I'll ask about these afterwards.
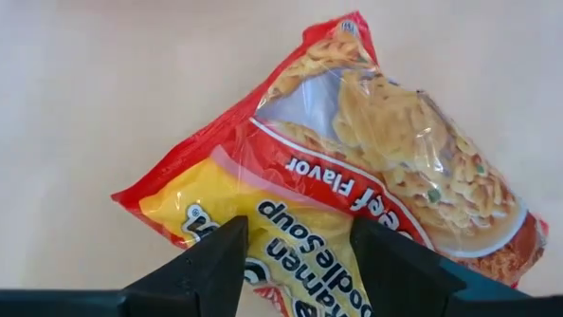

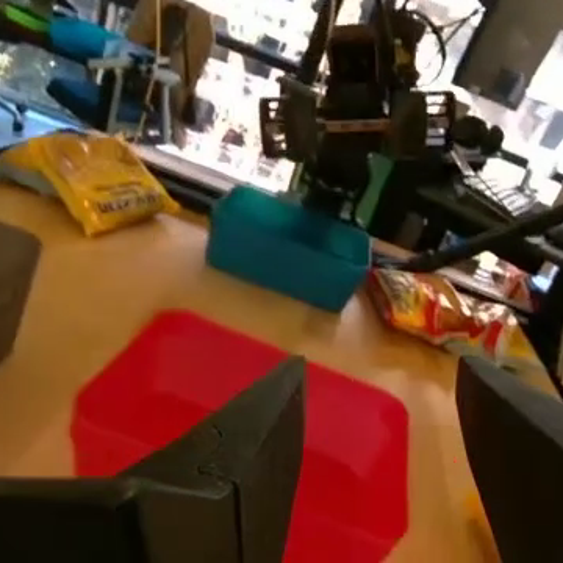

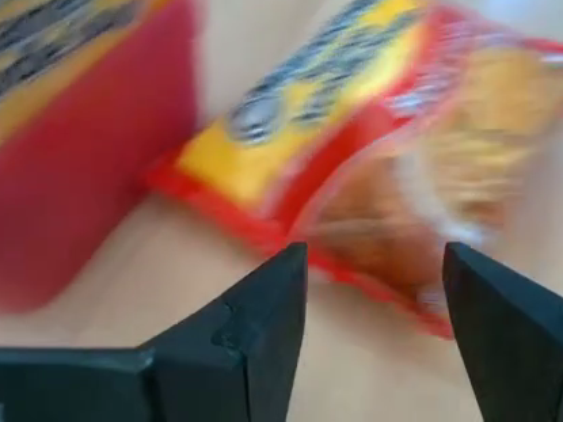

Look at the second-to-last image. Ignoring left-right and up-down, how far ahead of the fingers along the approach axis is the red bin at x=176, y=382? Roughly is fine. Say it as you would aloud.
twenty-one centimetres
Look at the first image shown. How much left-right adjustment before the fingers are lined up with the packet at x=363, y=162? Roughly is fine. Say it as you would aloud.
right by two centimetres
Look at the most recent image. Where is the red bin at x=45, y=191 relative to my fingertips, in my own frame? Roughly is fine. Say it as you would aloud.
left by nine centimetres, up by one centimetre and forward by one centimetre
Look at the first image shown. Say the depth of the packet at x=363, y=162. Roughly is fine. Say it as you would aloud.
ten centimetres
